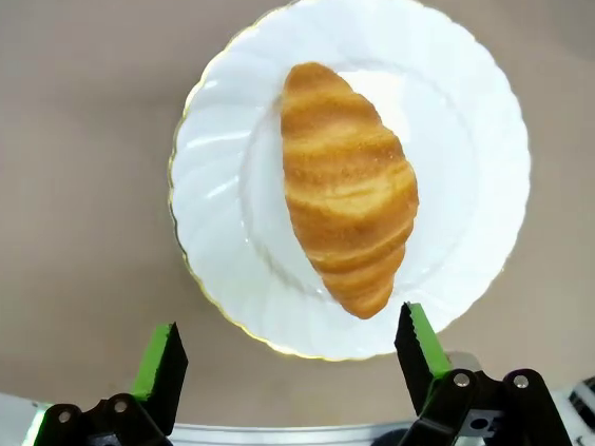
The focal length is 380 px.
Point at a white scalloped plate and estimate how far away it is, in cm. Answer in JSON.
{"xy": [468, 129], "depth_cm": 20.2}
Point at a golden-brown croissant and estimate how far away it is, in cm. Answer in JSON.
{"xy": [347, 186], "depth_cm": 17.3}
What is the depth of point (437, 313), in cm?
23.6
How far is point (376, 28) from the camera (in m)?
0.183
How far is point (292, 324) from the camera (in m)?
0.234
